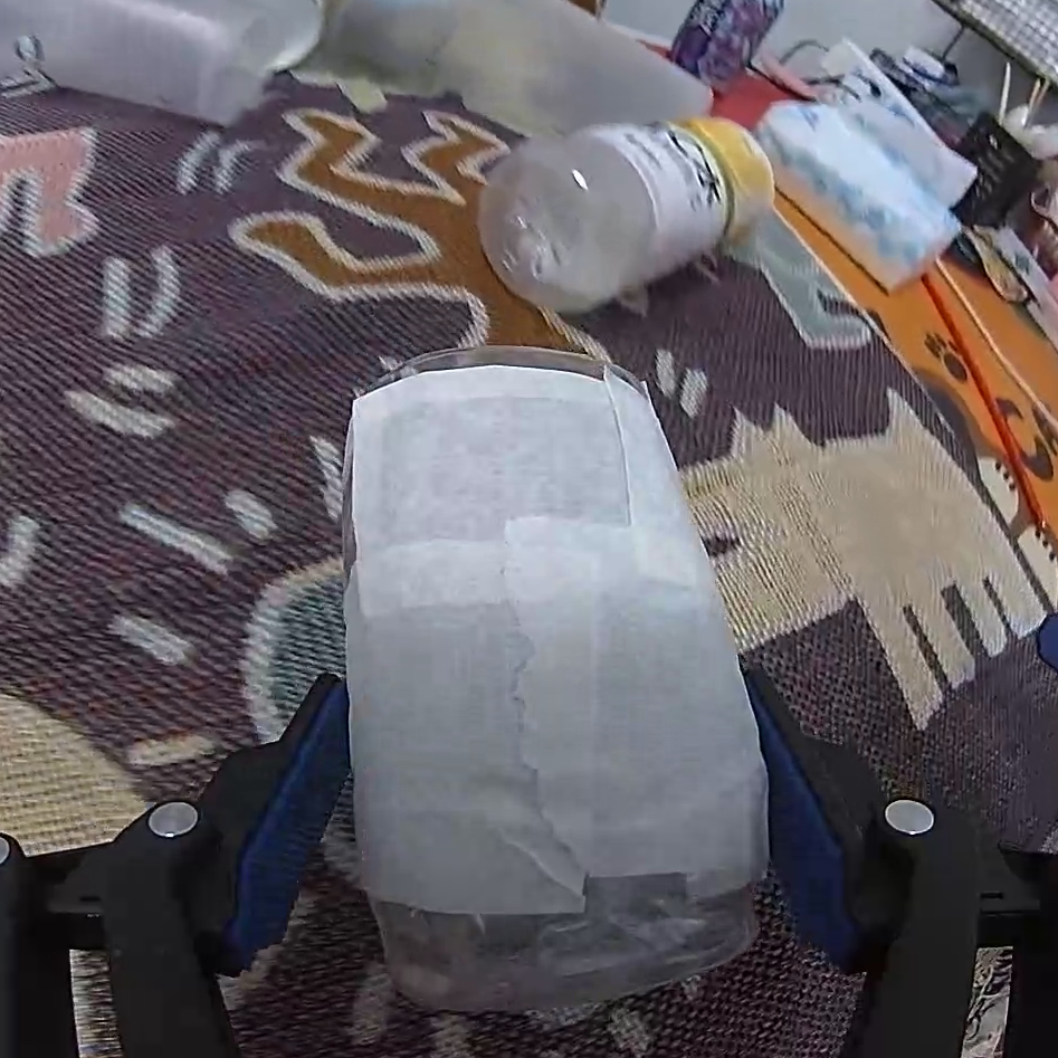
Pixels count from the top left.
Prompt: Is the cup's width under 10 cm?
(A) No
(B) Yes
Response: (B)

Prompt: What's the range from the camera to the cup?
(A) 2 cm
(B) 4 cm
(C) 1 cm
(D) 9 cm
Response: (D)

